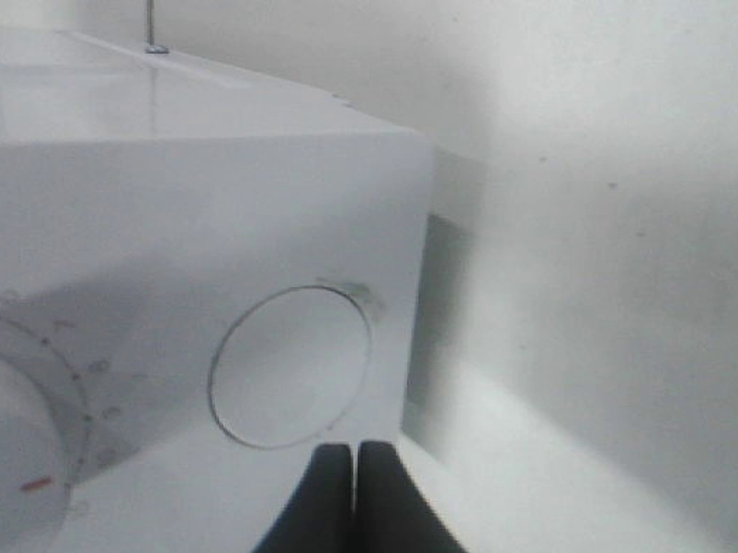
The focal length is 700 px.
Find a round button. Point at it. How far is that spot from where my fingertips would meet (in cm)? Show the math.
Where the fingertips would meet: pixel (348, 495), depth ≈ 12.0 cm
Round button: pixel (291, 368), depth ≈ 13.6 cm
Ahead = object depth - fingertip depth = 13.6 - 12.0 = 1.6 cm
Right of the fingertips ≈ -1.1 cm
Down from the fingertips ≈ -2.0 cm
Total distance = √(ahead² + right² + down²) = √(1.6² + (-1.1)² + (-2.0)²) = 2.8 cm
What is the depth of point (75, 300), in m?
0.110
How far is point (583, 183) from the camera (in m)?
0.127
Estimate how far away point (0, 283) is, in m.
0.104
